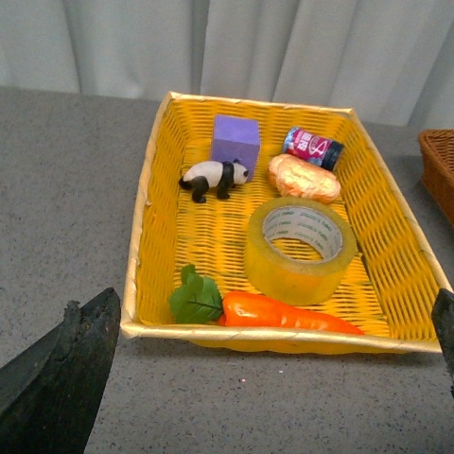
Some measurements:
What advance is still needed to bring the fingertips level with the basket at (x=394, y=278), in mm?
243mm

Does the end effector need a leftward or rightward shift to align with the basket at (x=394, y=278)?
right

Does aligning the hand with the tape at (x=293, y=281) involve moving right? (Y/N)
Y

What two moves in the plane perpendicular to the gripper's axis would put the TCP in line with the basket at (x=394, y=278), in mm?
157mm to the right, then 176mm down

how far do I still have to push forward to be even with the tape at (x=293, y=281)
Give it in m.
0.21m

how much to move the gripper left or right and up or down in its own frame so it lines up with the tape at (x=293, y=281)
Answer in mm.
43mm to the right, then 151mm down

